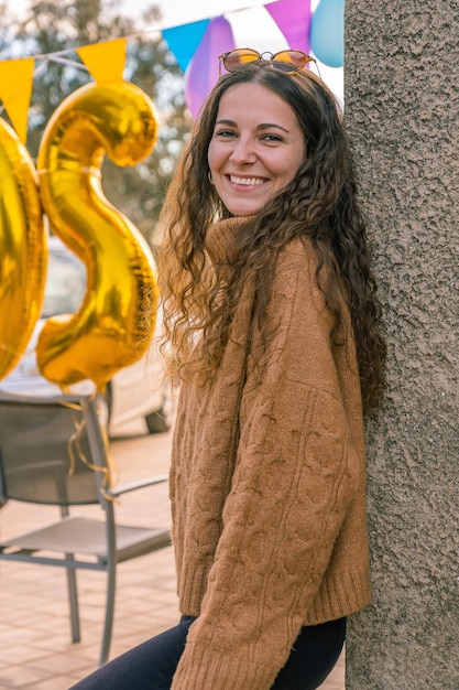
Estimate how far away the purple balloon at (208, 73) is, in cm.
377.7
